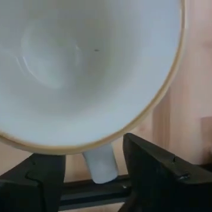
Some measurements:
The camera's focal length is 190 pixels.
For this image, determine the depth of the spot at (178, 102). [cm] 21.8 cm
dist the spot at (183, 153) to the spot at (178, 102) (cm)? 6.2 cm
what's the gap in depth from the spot at (55, 168) to the spot at (208, 169)
[cm] 16.1 cm
From this vantage point, how far off is the spot at (208, 86) (cm)? 22.2 cm
the depth at the spot at (187, 73) (cm)? 21.3 cm
distance camera the spot at (194, 129)
[cm] 23.0 cm
